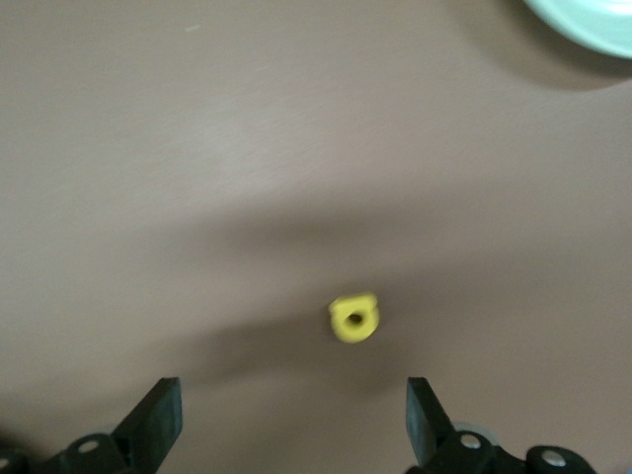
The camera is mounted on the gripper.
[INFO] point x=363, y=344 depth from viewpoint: 23.4 cm
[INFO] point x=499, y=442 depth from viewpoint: 25.3 cm
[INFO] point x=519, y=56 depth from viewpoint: 21.9 cm
